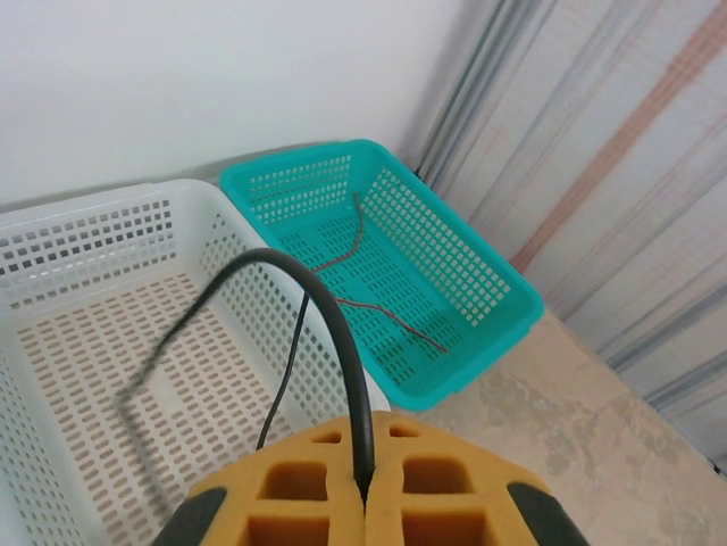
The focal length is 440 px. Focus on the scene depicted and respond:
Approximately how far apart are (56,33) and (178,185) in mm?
164

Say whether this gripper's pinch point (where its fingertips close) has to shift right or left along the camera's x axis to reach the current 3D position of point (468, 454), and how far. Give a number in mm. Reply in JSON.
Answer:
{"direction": "right", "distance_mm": 17}

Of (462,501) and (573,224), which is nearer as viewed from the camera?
(462,501)

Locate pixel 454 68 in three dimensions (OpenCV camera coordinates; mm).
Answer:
(165, -345, 757)

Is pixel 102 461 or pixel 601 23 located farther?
pixel 601 23

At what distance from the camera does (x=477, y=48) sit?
688mm

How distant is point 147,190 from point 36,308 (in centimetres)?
15.8

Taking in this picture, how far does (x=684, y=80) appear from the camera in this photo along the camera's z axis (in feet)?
1.764

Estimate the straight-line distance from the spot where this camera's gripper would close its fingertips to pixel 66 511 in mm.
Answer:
354

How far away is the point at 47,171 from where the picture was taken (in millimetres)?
459

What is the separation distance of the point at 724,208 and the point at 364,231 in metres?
0.466

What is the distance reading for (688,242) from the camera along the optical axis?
1.927ft

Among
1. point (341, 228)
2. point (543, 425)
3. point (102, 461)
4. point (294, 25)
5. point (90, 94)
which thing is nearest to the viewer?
point (102, 461)

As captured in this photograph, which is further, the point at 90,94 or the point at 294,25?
the point at 294,25

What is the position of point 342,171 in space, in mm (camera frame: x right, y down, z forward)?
(-24, -144, 647)

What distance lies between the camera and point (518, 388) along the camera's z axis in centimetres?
57.3

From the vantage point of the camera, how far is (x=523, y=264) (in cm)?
78.2

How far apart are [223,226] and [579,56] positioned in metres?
0.535

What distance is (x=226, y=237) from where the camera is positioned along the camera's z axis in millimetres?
480

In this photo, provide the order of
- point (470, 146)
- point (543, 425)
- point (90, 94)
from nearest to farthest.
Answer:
point (90, 94), point (543, 425), point (470, 146)

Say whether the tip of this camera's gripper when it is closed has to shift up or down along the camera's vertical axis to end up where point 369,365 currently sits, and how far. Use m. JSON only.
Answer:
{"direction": "down", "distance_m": 0.052}

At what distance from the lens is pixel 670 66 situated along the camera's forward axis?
1.780 feet

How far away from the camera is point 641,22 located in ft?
1.803

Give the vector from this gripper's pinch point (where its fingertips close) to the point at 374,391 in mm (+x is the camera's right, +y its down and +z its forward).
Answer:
(12, 71, 290)

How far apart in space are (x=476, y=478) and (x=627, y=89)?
67.6cm

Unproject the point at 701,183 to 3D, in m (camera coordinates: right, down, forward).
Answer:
(0.437, -0.110, 0.558)

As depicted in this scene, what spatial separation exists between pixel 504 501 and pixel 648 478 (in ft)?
2.080
